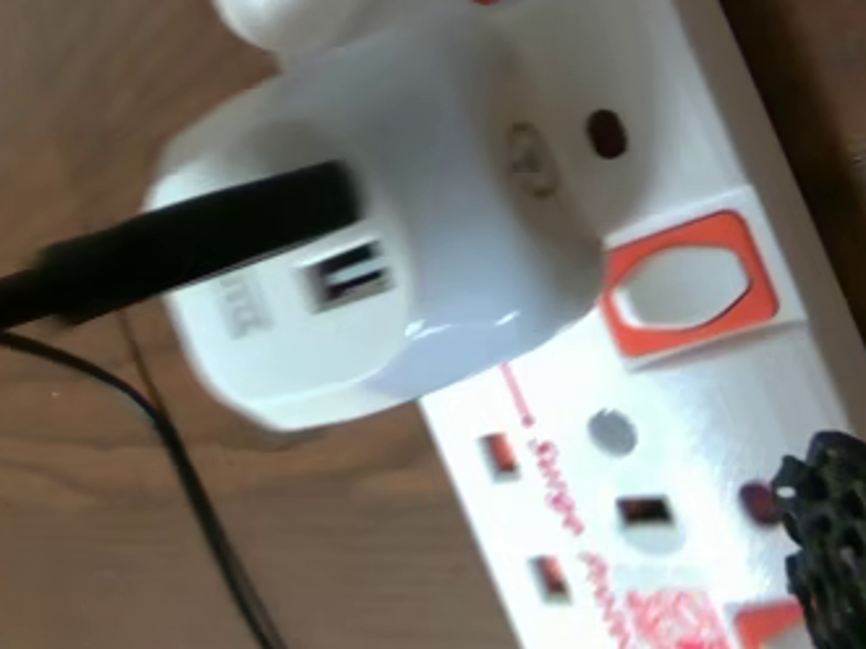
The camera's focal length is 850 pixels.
the white adapter forward separation from the gripper tips along the gripper's axis	2.3 centimetres
the socket horizontal offset from tool tip	Right: 5.4 centimetres
gripper-frame vertical shift to the white adapter	Up: 2.3 centimetres
jaw tips to the socket forward along the approach axis	2.1 centimetres
side offset from the gripper to the white adapter	Right: 0.1 centimetres
